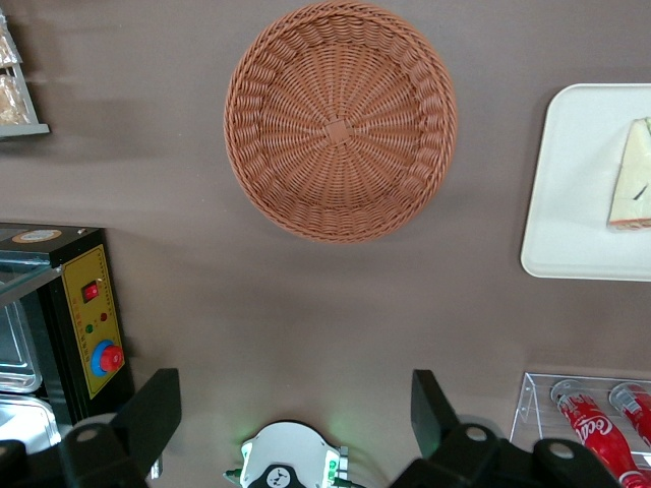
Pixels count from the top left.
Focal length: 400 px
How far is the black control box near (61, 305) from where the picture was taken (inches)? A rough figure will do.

around 21 inches

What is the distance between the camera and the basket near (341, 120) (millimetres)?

around 534 millimetres

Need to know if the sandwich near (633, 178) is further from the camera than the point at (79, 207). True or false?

false

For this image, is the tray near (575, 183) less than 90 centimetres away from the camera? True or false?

true

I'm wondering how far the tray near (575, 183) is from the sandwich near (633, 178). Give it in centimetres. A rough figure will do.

around 7 centimetres

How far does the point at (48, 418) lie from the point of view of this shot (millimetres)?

around 609 millimetres

